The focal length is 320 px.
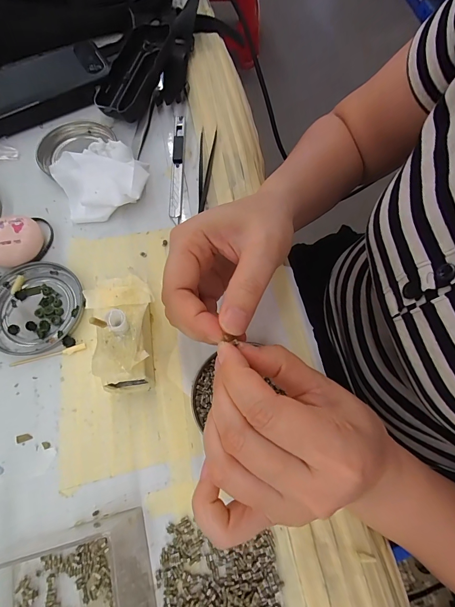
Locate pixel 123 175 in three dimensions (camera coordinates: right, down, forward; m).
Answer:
(-0.095, -0.116, 0.288)

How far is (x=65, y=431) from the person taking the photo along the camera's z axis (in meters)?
0.230

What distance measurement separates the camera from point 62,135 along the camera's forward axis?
337mm

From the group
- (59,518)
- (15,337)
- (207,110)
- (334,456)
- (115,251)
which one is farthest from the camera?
(207,110)

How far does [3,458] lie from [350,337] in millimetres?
318

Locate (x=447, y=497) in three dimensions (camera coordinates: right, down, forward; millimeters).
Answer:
(134, 118, 199)

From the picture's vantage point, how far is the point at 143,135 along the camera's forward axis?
1.112 ft

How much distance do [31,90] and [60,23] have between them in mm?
140

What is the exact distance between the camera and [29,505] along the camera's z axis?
21.1cm

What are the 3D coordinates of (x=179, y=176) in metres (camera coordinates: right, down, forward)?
(-0.049, -0.126, 0.318)

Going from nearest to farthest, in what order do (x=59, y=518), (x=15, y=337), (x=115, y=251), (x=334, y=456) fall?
(x=334, y=456), (x=59, y=518), (x=15, y=337), (x=115, y=251)

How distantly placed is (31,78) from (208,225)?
1.003 ft

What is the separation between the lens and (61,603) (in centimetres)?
19.0

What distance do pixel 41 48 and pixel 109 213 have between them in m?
0.280

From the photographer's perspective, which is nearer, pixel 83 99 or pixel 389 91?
pixel 389 91

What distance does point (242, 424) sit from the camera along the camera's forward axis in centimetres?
14.5

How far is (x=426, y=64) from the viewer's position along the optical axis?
0.791 ft

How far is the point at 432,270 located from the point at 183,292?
0.550 feet

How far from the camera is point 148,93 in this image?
1.094 feet

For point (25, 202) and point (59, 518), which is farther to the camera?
point (25, 202)

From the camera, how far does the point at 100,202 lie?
288mm

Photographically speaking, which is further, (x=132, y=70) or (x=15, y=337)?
(x=132, y=70)

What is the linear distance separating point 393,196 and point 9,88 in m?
0.392
